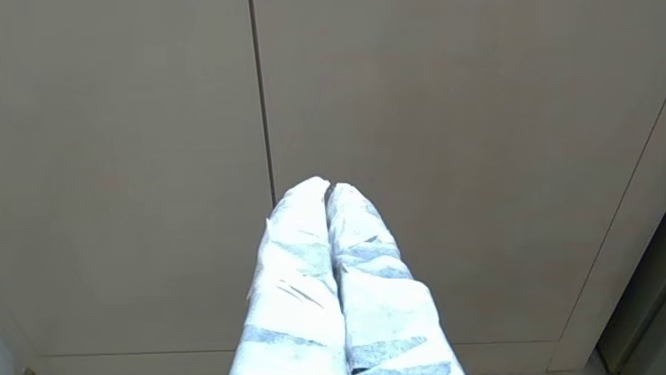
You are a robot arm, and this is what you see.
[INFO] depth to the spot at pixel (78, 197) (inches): 29.5
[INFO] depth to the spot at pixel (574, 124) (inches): 28.8
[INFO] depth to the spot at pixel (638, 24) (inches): 25.7
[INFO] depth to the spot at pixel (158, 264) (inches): 33.3
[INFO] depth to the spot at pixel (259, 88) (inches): 26.2
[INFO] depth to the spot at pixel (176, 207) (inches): 30.5
